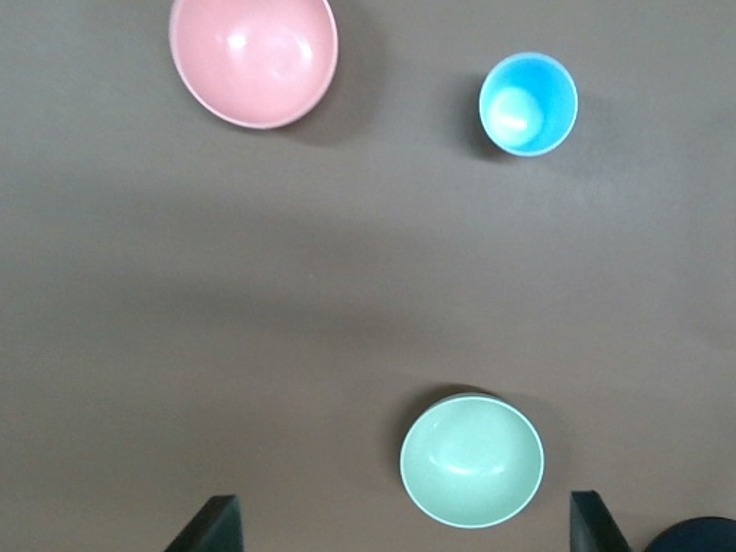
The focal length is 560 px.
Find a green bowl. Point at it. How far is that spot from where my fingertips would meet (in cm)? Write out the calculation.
Where the fingertips would meet: pixel (407, 499), depth ≈ 16.4 cm
Green bowl: pixel (471, 460), depth ≈ 56.7 cm
Ahead = object depth − fingertip depth = 56.7 − 16.4 = 40.3 cm
Right of the fingertips ≈ 3.9 cm
Down from the fingertips ≈ 10.7 cm
Total distance = √(ahead² + right² + down²) = √(40.3² + 3.9² + 10.7²) = 41.9 cm
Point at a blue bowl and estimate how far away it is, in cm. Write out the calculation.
Location: (529, 98)
Edges: (528, 52), (528, 156)
Span in the image = 156 − 52 = 104 px
Actual span ≈ 8.3 cm
Depth = focal length × actual span ÷ span in the image = 560 × 8.3 ÷ 104 = 44.7 cm
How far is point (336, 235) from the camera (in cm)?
52.9
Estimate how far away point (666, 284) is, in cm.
54.0
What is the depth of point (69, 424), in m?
0.567
